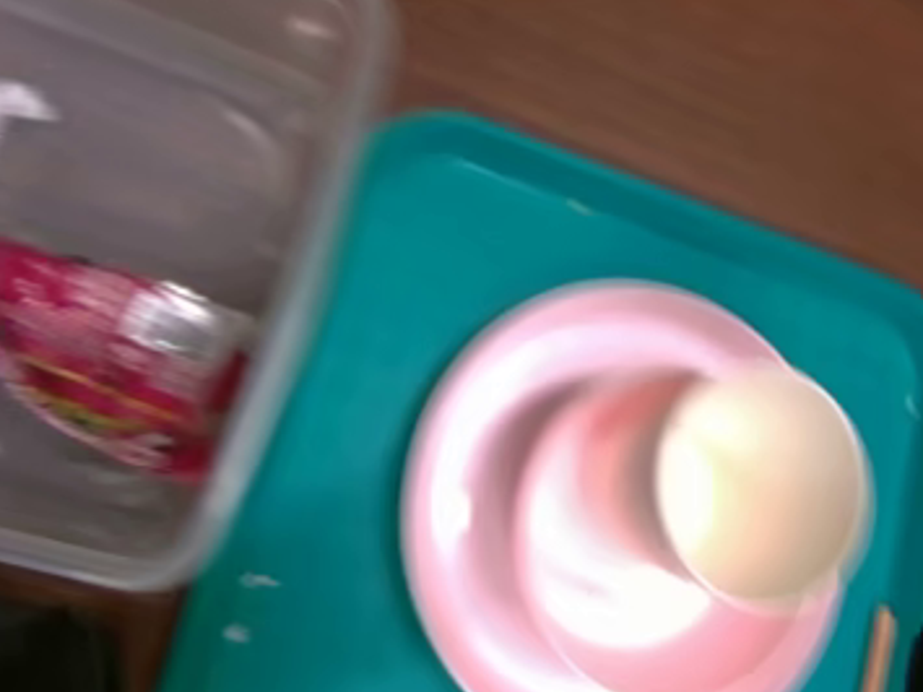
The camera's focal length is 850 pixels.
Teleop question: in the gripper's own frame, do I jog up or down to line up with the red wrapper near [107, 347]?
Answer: Go down.
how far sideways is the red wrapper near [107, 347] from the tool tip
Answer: About 0.14 metres left, I think.
